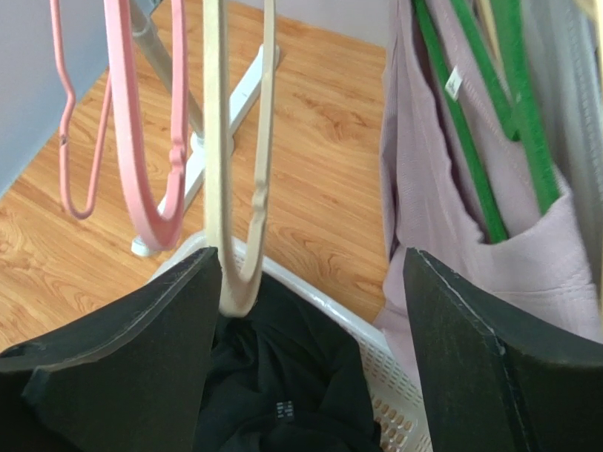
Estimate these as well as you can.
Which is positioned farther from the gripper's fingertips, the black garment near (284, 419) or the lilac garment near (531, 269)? The black garment.
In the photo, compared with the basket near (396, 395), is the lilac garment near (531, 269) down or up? Up.
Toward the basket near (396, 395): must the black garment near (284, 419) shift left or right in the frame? Right.
